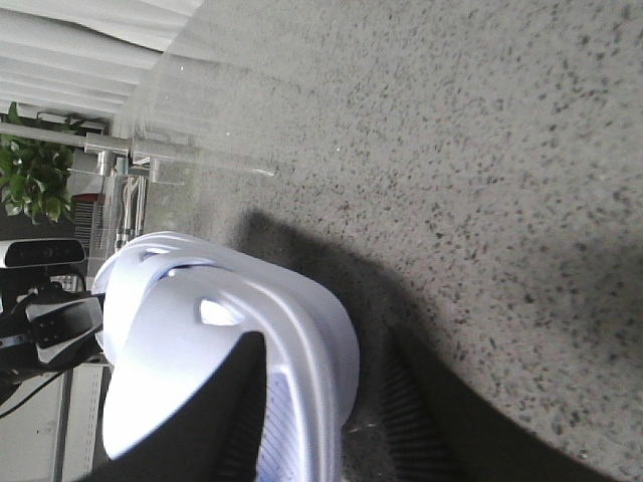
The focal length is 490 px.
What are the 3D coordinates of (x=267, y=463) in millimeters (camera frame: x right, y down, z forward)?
(-21, 87, 185)

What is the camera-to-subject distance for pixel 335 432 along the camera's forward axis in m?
0.174

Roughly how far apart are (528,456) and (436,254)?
14.0 cm

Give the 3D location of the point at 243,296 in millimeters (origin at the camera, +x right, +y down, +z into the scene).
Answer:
(-35, 28, 209)

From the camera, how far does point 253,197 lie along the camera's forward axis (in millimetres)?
397

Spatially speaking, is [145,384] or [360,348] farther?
[360,348]

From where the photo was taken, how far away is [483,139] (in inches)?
7.30

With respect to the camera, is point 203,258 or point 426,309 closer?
point 426,309

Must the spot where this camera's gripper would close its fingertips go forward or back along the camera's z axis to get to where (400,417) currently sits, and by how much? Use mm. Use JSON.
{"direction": "back", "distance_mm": 18}

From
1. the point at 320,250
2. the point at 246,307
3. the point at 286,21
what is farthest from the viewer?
the point at 286,21

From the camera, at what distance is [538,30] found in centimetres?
16.9

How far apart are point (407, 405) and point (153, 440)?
45 mm

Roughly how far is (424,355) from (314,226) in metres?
0.204

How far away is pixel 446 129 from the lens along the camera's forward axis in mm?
204

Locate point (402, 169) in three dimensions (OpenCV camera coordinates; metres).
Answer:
(0.036, -0.029, 0.228)

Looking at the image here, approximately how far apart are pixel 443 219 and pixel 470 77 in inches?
2.24

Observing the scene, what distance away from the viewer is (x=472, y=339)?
0.180 meters

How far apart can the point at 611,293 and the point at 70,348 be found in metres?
0.374

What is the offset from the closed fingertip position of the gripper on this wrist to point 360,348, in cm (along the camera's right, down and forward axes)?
(1.6, 2.6, 12.4)

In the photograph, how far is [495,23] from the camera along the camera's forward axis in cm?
18.7

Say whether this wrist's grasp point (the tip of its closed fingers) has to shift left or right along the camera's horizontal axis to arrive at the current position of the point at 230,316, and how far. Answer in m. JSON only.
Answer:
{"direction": "left", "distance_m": 0.041}

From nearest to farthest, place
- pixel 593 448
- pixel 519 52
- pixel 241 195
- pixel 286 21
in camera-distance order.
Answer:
pixel 593 448
pixel 519 52
pixel 286 21
pixel 241 195

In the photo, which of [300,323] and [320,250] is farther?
[320,250]

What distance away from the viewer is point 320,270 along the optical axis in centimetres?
28.4

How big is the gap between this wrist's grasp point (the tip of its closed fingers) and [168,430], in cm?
4.8

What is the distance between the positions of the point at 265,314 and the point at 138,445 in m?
0.124

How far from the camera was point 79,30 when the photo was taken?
854 millimetres
